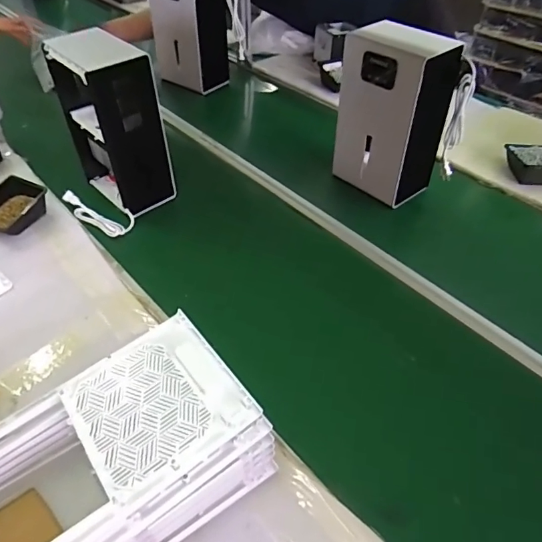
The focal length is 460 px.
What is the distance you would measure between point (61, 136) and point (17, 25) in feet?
2.10

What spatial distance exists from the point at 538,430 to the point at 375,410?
299 millimetres

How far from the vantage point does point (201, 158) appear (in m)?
1.14

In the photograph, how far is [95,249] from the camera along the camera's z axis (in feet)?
3.29

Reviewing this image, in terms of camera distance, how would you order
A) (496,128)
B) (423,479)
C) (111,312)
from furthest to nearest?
(496,128) → (111,312) → (423,479)

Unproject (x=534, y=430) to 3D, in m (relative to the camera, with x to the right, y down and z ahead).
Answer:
(0.367, 0.223, 0.642)

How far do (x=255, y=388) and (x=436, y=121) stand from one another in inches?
28.08

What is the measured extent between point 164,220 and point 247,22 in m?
0.94

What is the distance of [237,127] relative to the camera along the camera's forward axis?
1.84 metres

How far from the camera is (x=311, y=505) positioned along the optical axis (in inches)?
24.69

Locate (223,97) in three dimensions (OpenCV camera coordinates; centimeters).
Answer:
(-18.2, -66.2, 176.0)

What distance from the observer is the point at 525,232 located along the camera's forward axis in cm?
122.7

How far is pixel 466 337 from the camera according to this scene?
2.570ft

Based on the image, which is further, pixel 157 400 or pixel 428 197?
pixel 428 197

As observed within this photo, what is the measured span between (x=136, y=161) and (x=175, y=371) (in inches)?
23.89

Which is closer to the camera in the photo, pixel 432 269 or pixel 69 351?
pixel 69 351

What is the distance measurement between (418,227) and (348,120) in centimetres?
47.4

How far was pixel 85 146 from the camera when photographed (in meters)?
1.13

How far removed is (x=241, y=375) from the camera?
1026 millimetres

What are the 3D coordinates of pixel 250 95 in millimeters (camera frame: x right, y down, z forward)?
(-79, -676, 1777)

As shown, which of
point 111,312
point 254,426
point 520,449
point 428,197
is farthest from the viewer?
point 428,197

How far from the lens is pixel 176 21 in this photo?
4.786 feet

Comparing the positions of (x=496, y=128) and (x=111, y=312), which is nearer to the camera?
(x=111, y=312)
